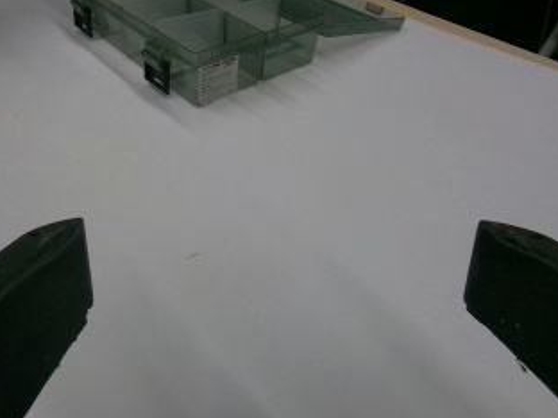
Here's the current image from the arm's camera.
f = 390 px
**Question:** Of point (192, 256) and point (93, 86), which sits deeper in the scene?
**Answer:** point (93, 86)

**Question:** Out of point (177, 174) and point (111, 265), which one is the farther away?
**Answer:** point (177, 174)

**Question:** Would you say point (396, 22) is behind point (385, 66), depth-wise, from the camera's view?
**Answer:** Yes

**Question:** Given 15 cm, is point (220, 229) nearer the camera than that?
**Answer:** No

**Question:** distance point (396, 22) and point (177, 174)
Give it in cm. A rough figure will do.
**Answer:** 31

